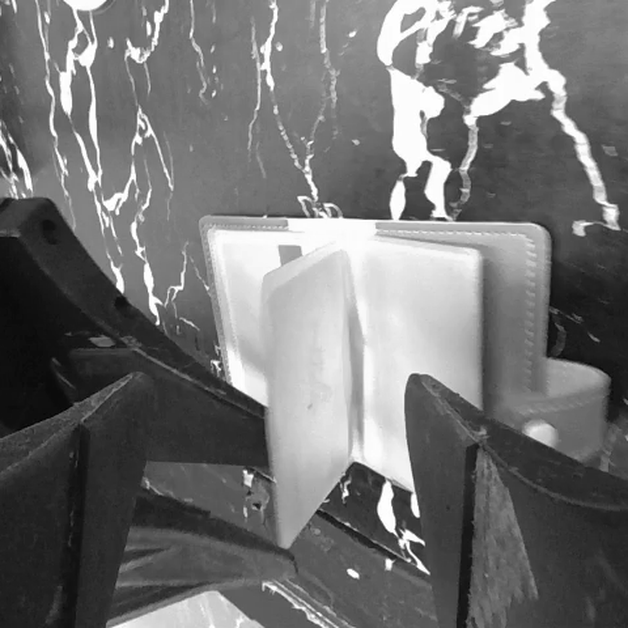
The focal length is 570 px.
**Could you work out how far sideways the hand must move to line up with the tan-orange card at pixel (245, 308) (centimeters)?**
Left by 1.7 cm

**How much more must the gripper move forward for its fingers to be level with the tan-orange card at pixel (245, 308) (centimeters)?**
7.9 cm

